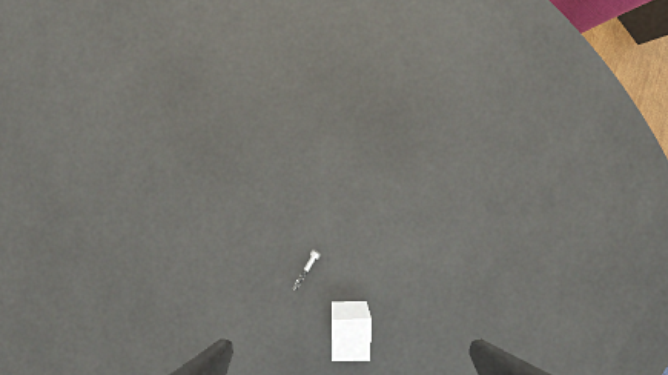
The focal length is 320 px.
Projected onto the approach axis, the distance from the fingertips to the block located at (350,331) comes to 0.06 m.
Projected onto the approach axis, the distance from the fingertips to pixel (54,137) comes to 0.08 m.
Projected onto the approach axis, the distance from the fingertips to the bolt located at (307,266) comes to 0.08 m.
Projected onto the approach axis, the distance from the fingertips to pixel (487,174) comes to 0.08 m.
